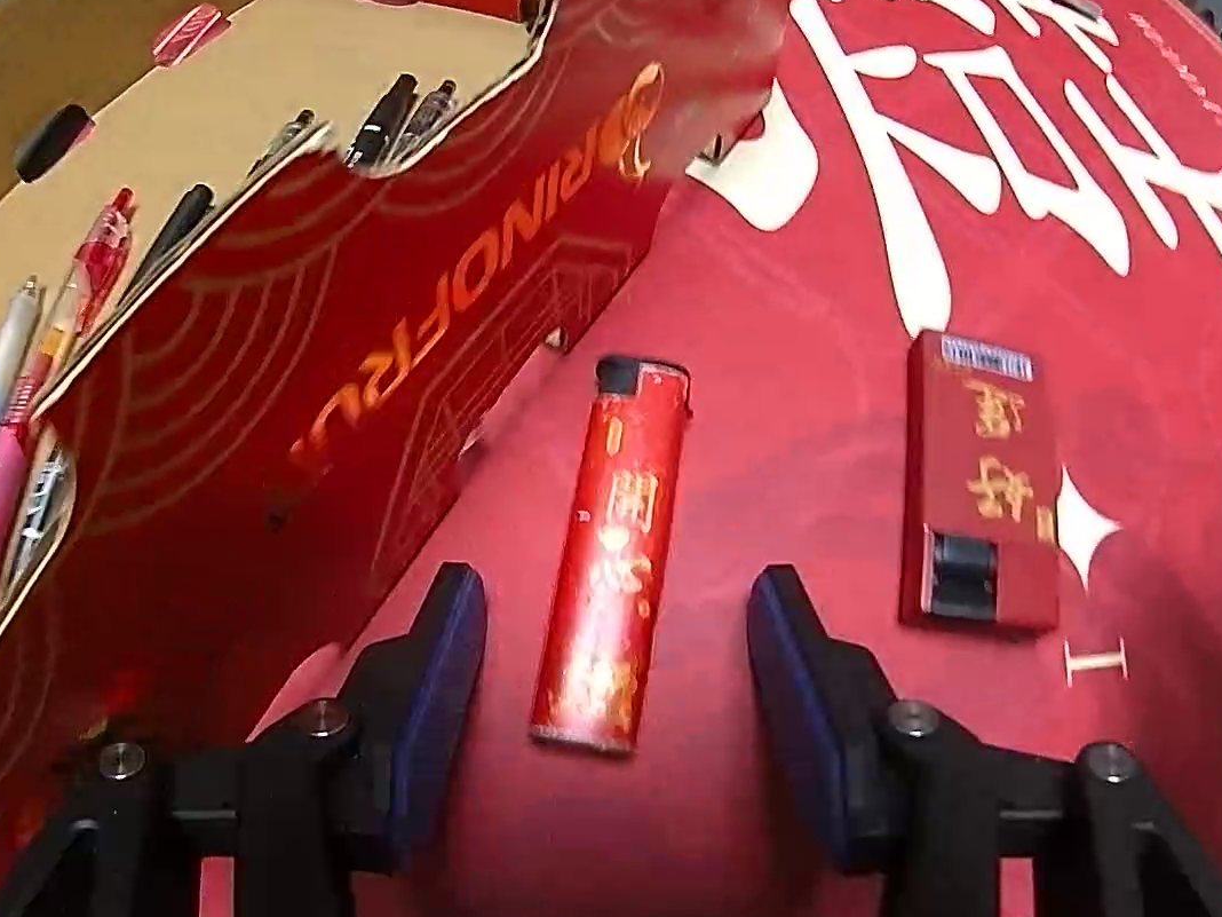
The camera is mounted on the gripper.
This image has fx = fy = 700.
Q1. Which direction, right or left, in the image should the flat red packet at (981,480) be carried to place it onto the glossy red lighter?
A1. Left.

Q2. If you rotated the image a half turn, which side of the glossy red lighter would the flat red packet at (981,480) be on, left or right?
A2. Left.

